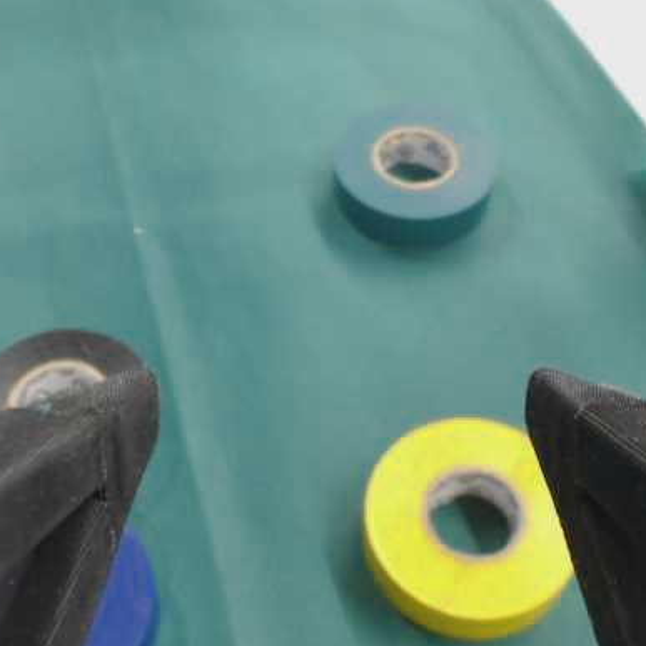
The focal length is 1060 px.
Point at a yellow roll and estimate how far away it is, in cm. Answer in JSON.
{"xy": [459, 595], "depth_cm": 35.0}
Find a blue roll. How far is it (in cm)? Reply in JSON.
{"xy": [416, 169], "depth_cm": 48.9}
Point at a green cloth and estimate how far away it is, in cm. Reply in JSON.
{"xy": [82, 141], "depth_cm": 49.3}
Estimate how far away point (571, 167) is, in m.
0.493
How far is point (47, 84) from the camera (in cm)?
51.5
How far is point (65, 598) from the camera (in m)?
0.132
